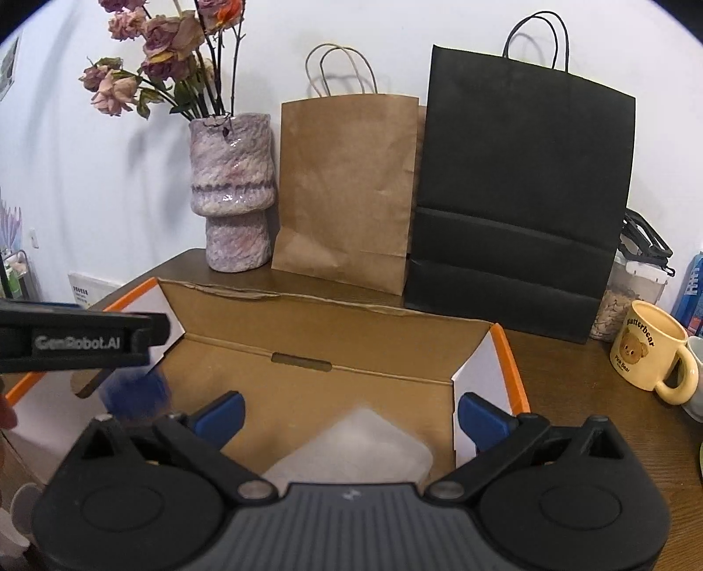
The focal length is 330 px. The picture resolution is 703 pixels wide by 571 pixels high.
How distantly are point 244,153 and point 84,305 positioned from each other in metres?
1.008

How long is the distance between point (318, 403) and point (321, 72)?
1.502 ft

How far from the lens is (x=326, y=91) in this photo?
0.412 meters

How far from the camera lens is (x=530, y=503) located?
47 millimetres

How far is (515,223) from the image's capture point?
0.330m

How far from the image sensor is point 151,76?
271 mm

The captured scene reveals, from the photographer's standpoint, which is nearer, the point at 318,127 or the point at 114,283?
the point at 318,127

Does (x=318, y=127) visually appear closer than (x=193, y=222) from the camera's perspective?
Yes

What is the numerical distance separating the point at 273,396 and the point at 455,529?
24.2 cm

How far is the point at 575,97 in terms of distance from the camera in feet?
0.775

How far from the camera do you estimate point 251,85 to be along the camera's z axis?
432 mm

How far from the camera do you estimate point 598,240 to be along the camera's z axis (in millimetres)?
298

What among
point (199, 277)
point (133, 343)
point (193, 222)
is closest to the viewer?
point (133, 343)

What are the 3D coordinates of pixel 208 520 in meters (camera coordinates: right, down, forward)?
(-0.025, 0.035, 0.044)

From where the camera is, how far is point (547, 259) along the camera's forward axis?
33.3 cm

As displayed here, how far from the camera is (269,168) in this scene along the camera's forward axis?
0.444 metres

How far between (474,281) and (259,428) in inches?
11.42

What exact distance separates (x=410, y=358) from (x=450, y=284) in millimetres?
145

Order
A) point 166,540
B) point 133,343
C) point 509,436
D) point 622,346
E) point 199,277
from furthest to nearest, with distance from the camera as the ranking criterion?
point 199,277 > point 622,346 > point 133,343 > point 509,436 > point 166,540

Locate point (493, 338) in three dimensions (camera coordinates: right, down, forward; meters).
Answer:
(0.110, 0.017, 0.240)

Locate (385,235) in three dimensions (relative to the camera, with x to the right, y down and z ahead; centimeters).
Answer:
(4.3, -10.9, 42.2)

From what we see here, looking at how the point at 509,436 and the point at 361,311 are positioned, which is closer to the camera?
the point at 509,436

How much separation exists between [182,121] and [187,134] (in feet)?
0.108
